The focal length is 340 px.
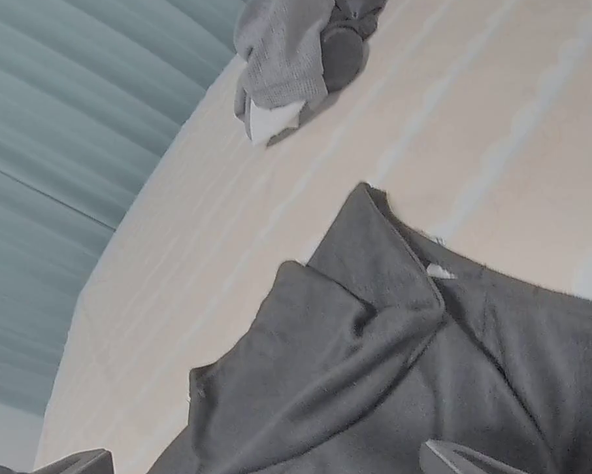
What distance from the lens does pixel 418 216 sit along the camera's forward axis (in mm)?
193

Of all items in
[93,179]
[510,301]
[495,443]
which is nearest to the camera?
[495,443]

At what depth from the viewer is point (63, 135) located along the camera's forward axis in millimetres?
1269

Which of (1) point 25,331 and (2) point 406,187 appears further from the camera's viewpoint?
(1) point 25,331

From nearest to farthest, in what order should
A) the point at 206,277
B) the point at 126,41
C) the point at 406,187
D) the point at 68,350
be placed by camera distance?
the point at 406,187, the point at 206,277, the point at 68,350, the point at 126,41

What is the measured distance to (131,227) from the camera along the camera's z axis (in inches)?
38.69

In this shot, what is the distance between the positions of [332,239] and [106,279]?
36.37 inches

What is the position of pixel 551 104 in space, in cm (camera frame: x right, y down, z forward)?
(13.9, -7.5, 15.8)

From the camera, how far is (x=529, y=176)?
0.498 feet

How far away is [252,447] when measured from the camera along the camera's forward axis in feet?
0.519

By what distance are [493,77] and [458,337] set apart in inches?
6.78

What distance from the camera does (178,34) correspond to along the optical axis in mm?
1291

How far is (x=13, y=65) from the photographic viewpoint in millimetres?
1062

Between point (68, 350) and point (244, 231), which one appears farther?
point (68, 350)

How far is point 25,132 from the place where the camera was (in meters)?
1.193

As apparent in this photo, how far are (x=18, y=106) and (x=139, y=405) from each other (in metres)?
1.497

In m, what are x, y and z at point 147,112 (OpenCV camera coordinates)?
(-0.634, -0.558, 1.372)

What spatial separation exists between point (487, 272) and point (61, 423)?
885 mm

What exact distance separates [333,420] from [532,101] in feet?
0.658

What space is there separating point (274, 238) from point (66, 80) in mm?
1452

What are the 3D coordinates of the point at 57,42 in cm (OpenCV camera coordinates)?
(-94.4, -83.7, 110.9)

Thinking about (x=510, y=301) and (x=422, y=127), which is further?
(x=422, y=127)

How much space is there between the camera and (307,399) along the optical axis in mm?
145
